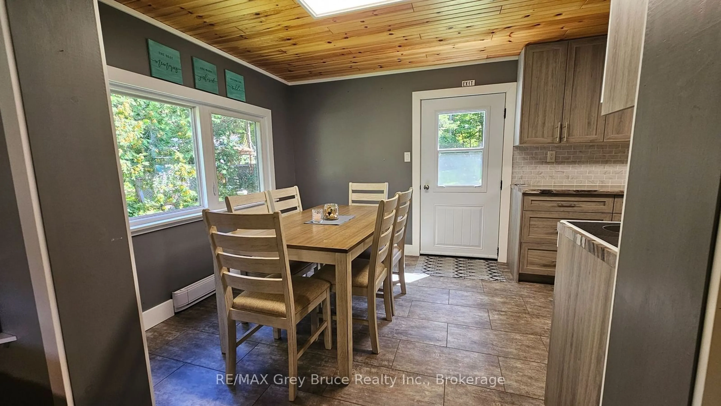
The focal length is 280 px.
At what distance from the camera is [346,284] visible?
144cm

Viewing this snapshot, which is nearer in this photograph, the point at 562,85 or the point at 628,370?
the point at 628,370

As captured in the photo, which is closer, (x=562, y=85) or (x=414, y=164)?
(x=562, y=85)

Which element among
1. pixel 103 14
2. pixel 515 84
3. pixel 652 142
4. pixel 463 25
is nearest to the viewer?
pixel 652 142

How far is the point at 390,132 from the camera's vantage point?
3570mm

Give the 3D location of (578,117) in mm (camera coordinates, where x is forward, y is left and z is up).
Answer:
(2691, -2060, 808)

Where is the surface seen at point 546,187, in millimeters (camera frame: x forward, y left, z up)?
(2859, -1868, 154)

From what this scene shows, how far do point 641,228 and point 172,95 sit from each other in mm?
2824

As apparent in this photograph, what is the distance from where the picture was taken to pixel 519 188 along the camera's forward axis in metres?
2.83

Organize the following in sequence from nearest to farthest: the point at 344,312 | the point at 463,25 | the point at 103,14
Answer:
the point at 344,312 → the point at 103,14 → the point at 463,25

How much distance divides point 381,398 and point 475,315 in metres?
1.10

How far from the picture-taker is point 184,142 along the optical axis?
250 centimetres

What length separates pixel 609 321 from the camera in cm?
77

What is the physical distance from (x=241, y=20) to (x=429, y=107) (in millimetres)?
2135

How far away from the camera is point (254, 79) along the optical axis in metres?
3.22

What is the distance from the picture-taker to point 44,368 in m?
0.81

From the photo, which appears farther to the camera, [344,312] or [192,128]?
[192,128]

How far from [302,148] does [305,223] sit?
2.15m

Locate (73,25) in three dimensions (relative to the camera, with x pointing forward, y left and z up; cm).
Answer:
(81, 81, 50)

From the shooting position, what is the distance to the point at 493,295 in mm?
2543

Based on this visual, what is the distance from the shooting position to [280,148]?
12.2ft

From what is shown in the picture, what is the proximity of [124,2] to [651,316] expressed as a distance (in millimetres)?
2952

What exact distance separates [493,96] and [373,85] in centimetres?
140
